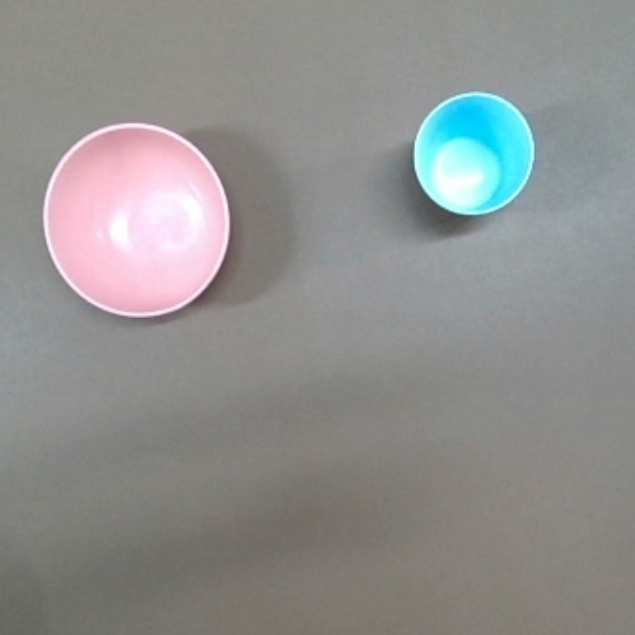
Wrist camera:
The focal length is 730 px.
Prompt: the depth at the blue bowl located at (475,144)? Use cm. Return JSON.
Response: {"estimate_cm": 53.0}

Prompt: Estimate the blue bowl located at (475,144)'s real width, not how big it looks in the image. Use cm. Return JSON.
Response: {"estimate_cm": 8.1}

